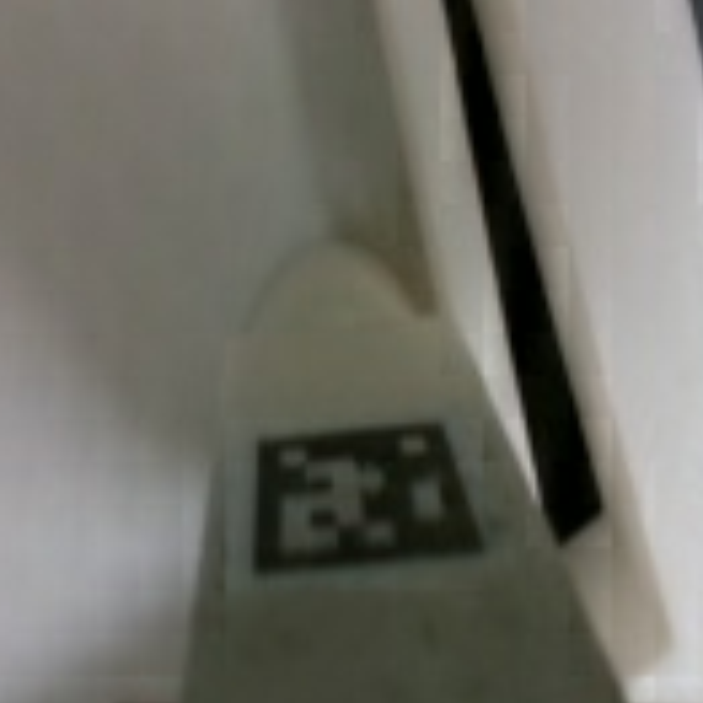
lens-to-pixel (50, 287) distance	14cm
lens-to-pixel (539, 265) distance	13cm
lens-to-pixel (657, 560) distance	13cm
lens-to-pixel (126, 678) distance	14cm
